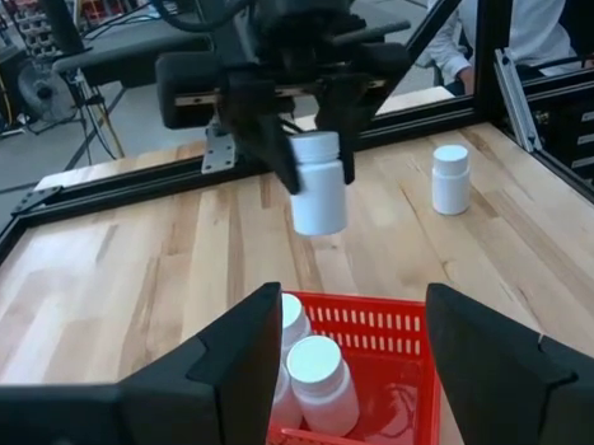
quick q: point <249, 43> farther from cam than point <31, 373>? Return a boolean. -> false
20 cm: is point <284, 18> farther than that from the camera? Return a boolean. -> true
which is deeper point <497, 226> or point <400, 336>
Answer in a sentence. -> My answer is point <497, 226>.
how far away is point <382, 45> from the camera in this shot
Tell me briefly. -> 30.3 cm from the camera.
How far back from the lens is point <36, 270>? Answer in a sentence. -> The depth is 57.7 cm.
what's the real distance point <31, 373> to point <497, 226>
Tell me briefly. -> Approximately 54.6 cm.
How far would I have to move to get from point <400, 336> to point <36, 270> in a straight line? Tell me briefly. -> 50.3 cm
